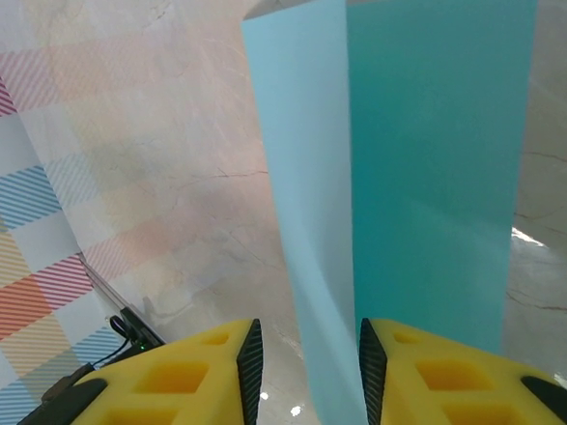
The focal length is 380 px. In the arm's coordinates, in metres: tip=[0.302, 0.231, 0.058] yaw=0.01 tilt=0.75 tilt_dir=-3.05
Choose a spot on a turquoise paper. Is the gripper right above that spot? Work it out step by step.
Turquoise paper: pixel (440, 58)
Where the gripper would land: (410, 247)
Error right in the image ≈ 0.002 m
Error up in the image ≈ 0.059 m
Image right, in the arm's axes = (cos(yaw), sin(yaw)) = (cos(0.01), sin(0.01)) = (1.000, 0.010)
Image up, in the arm's axes = (-sin(yaw), cos(yaw)) = (-0.010, 1.000)
Move = error right · image right + error up · image up = 0.002 · (1.000, 0.010) + 0.059 · (-0.010, 1.000) = (0.001, 0.059) m
Goal = tip + move = (0.302, 0.231) + (0.001, 0.059) = (0.303, 0.290) m
Distance to move = √(0.001² + 0.059²) = 0.059 m
Lined up (within 0.02 m)? 0.059 ≥ 0.02, so no
